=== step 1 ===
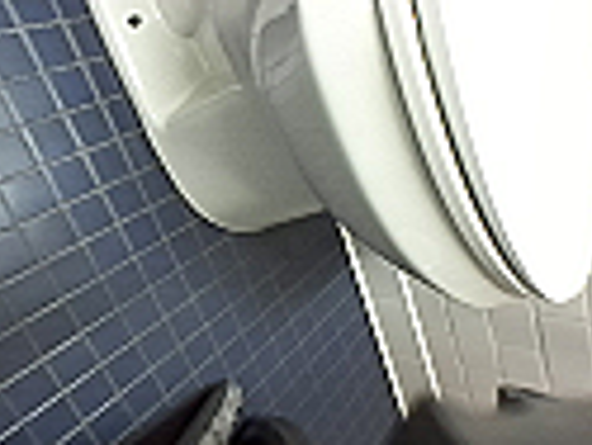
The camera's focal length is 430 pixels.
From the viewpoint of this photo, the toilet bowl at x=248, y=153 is 0.524 meters away.
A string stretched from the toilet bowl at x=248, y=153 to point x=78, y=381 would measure 0.364 meters.
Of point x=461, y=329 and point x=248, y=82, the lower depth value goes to point x=248, y=82.
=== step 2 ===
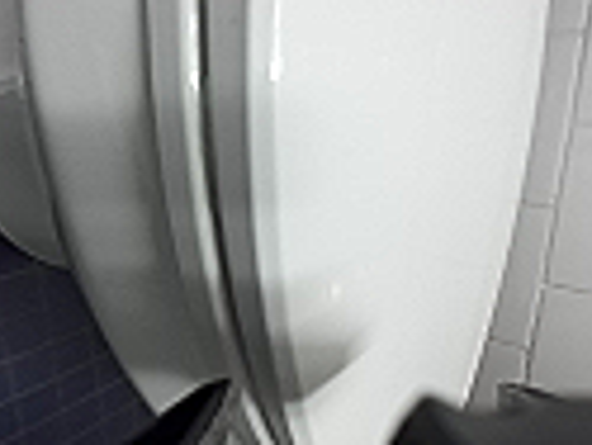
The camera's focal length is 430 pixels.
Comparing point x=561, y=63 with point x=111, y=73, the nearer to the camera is point x=111, y=73.
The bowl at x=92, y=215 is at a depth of 0.149 meters.
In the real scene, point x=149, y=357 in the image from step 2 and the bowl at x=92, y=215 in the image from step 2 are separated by 0.064 meters, point to point.
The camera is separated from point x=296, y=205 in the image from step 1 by 0.574 meters.
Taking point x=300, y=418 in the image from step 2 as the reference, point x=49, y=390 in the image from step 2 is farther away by 0.387 meters.
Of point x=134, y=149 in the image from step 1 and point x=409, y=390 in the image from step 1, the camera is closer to point x=134, y=149 in the image from step 1.
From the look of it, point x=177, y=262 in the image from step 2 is 0.144 meters from the camera.
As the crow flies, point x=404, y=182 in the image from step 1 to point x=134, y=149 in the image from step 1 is 0.434 meters.
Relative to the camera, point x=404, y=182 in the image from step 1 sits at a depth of 0.307 meters.
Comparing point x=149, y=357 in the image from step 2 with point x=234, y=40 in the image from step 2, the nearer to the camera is point x=234, y=40 in the image from step 2.
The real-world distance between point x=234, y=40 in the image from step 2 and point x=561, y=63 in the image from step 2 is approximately 0.425 meters.
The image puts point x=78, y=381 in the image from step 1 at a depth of 0.531 meters.
